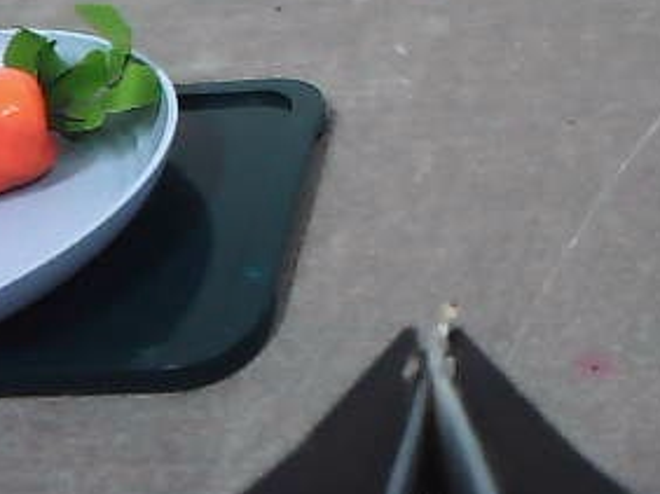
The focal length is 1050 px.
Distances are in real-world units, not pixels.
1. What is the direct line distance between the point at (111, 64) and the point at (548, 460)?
Looks like 12.7 in.
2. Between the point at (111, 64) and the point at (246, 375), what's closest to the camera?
The point at (246, 375) is closer to the camera.
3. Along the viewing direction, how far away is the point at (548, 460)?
Approximately 3.7 in.
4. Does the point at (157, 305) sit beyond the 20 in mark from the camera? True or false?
False.
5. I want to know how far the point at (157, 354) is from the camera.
Roughly 12.2 in.
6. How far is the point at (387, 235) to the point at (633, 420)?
~4.3 in
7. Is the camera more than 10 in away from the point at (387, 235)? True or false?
True.
